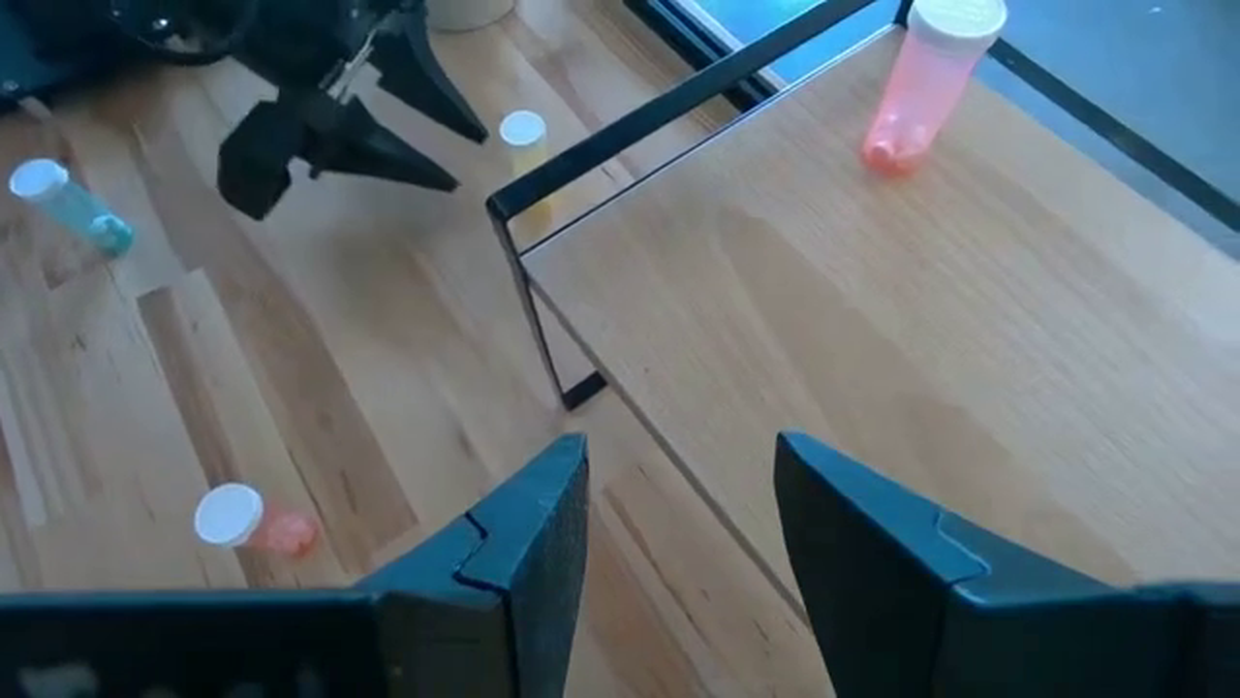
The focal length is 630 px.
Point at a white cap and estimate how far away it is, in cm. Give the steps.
Location: (229, 507)
Edges: (196, 514), (262, 514)
Size in the image = 262 − 196 = 66 px
Actual size ≈ 2.8 cm
Distance = focal length × actual size / size in the image = 630 × 2.8 / 66 = 26.7 cm
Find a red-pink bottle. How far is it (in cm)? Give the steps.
Location: (940, 80)
Edges: (896, 63), (960, 96)
Size in the image = √((960 − 896)² + (96 − 63)²) = 72 px
Actual size ≈ 2.3 cm
Distance = focal length × actual size / size in the image = 630 × 2.3 / 72 = 20.1 cm
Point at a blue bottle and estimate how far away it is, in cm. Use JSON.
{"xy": [41, 185], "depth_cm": 35.8}
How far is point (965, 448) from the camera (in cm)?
19.5
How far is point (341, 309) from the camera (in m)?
0.387
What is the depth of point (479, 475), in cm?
34.1
